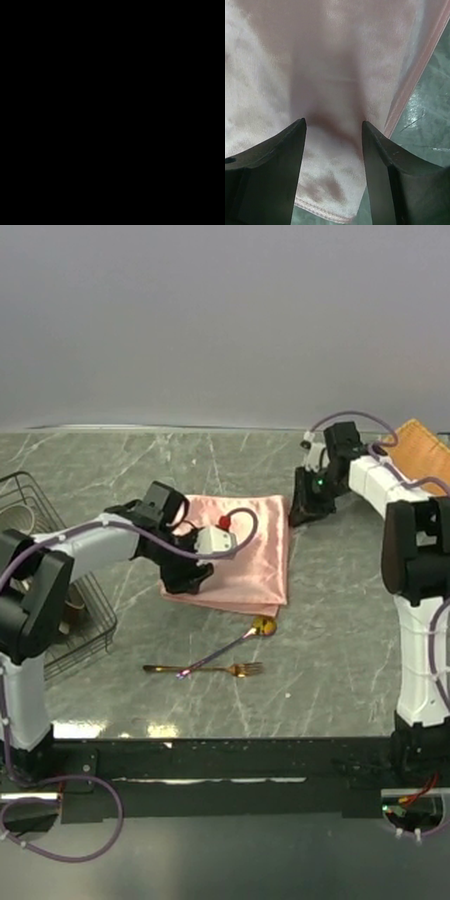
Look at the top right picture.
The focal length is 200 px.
What is the remaining forward travel for the fingers to reach the cloth at column 306, row 53? In centimeters, please. No need to be exact. Say it as you would aloud. Answer: four centimetres
The cloth at column 306, row 53: left or right of the hand? Answer: left
